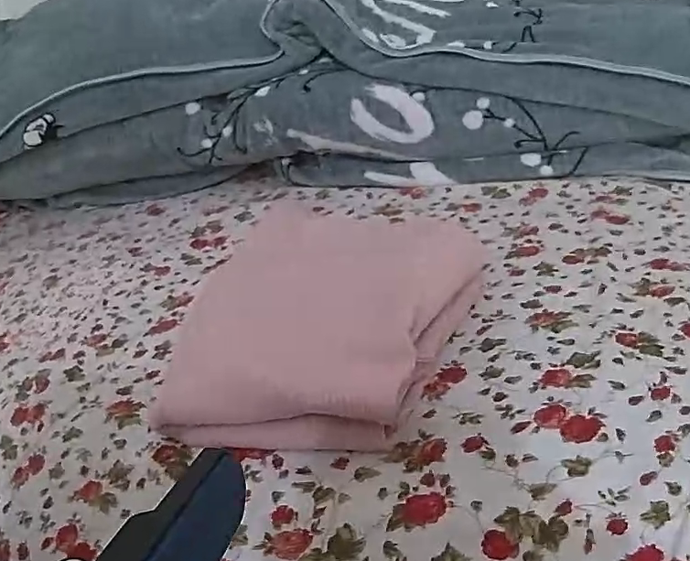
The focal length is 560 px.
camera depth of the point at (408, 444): 32.2 centimetres
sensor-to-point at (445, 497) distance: 28.4 centimetres
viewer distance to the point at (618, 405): 30.2 centimetres
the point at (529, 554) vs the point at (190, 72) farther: the point at (190, 72)
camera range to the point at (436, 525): 27.3 centimetres
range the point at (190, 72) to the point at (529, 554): 66.3 centimetres
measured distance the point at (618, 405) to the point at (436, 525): 13.1 centimetres
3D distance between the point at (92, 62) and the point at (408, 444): 66.4 centimetres
